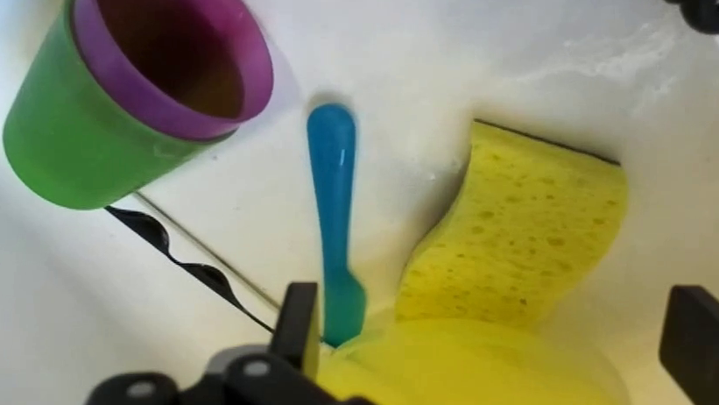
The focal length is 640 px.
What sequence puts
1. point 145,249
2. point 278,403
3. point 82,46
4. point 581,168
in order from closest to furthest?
1. point 278,403
2. point 82,46
3. point 581,168
4. point 145,249

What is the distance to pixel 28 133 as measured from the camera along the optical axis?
253mm

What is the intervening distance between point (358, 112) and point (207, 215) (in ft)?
0.330

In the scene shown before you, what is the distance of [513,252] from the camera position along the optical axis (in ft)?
0.951

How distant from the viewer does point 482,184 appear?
0.277 meters

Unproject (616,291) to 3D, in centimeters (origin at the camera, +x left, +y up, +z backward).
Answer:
(-12.8, -4.4, -31.7)

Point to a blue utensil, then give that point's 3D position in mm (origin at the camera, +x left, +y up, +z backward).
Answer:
(333, 178), at (12, 11, -307)

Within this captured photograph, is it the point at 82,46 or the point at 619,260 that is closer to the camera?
the point at 82,46

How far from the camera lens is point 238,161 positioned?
0.314 m

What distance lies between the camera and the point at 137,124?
227 mm

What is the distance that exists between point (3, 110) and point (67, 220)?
0.202ft

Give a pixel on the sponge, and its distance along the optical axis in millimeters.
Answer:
[520,226], 283 millimeters

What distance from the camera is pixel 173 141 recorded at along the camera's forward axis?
236mm

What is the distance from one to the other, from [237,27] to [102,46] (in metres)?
0.071

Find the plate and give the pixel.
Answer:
[486, 380]

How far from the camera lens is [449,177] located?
0.301 metres

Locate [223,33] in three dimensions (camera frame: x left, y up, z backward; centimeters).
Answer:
(5.6, 6.9, -27.1)

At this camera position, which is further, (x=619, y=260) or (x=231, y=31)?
(x=619, y=260)

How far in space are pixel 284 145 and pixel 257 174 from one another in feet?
0.074

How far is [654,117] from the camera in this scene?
0.271 m
